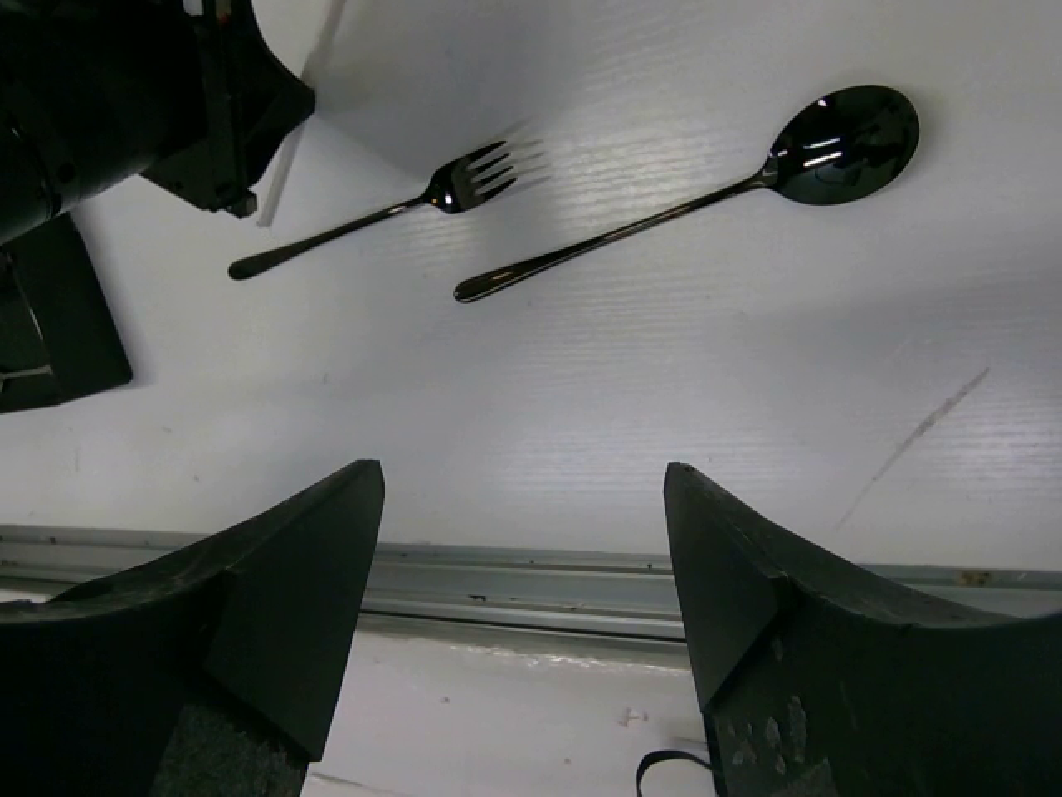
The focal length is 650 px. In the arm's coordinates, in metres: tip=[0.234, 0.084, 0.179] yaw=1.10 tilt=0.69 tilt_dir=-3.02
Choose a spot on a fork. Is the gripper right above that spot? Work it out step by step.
Fork: at (467, 183)
Spot straight below the gripper: (692, 334)
Error right in the picture ≈ -0.110 m
Error up in the picture ≈ 0.064 m
Picture right, in the arm's axes = (cos(yaw), sin(yaw)) = (cos(1.10), sin(1.10)) = (0.454, 0.891)
Picture up, in the arm's axes = (-sin(yaw), cos(yaw)) = (-0.891, 0.454)
Move = error right × picture right + error up × picture up = -0.110 × (0.454, 0.891) + 0.064 × (-0.891, 0.454) = (-0.107, -0.069) m
New position = tip + move = (0.234, 0.084) + (-0.107, -0.069) = (0.127, 0.015) m
Distance to move = √((-0.107)² + (-0.069)²) = 0.127 m
Lined up (within 0.02 m)? 0.127 ≥ 0.02, so no
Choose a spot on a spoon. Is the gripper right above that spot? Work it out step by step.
Spoon: at (850, 141)
Spot straight below the gripper: (692, 334)
Error right in the picture ≈ 0.056 m
Error up in the picture ≈ 0.078 m
Picture right, in the arm's axes = (cos(yaw), sin(yaw)) = (cos(1.10), sin(1.10)) = (0.454, 0.891)
Picture up, in the arm's axes = (-sin(yaw), cos(yaw)) = (-0.891, 0.454)
Move = error right × picture right + error up × picture up = 0.056 × (0.454, 0.891) + 0.078 × (-0.891, 0.454) = (-0.044, 0.085) m
New position = tip + move = (0.234, 0.084) + (-0.044, 0.085) = (0.190, 0.169) m
Distance to move = √((-0.044)² + 0.085²) = 0.096 m
Lined up (within 0.02 m)? 0.096 ≥ 0.02, so no
